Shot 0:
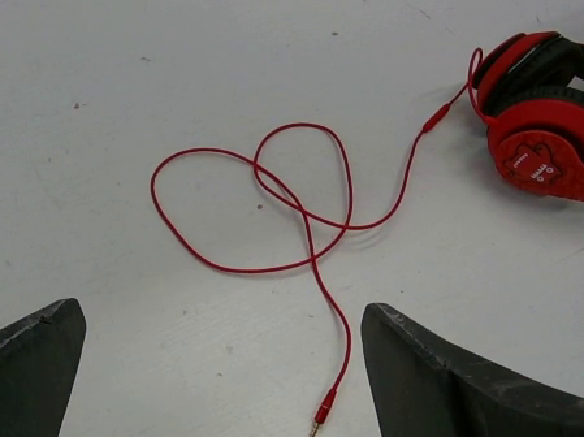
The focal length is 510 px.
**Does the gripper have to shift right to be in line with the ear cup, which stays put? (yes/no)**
Yes.

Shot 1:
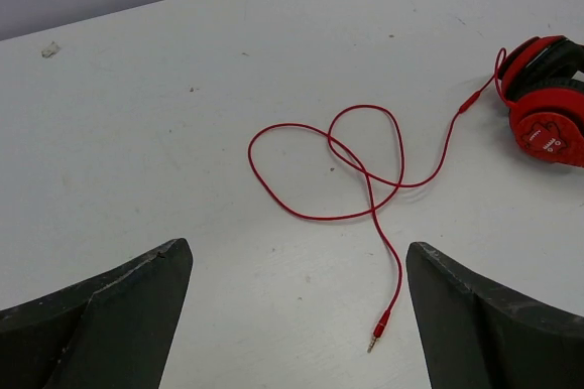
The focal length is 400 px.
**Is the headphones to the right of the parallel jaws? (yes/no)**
Yes.

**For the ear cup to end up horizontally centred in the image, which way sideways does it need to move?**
left

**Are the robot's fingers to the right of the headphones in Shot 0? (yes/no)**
No.

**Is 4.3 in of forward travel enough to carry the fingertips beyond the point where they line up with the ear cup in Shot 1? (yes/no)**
No.

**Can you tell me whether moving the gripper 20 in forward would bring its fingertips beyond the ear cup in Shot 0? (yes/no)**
Yes.

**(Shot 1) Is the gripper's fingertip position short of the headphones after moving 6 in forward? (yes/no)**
Yes.

